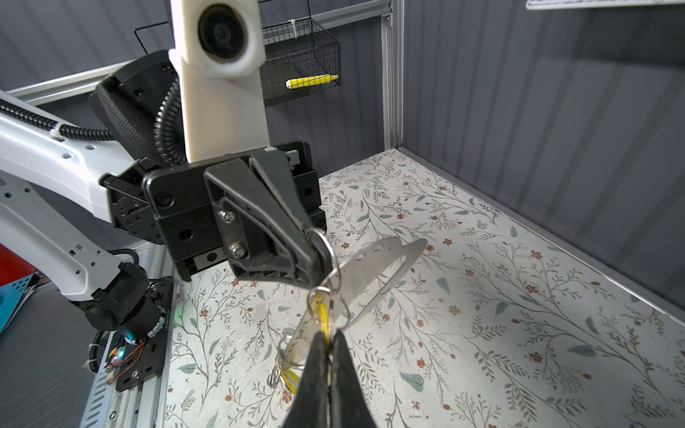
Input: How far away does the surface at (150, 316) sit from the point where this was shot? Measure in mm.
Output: 447 millimeters.
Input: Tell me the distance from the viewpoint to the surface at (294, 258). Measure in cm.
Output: 9.8 centimeters.
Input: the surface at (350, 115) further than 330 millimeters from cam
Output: Yes.
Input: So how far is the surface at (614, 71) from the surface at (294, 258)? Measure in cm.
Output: 51.2 centimeters.
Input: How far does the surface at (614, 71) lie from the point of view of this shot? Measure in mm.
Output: 334 millimeters.
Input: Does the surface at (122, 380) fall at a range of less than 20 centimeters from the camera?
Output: No.
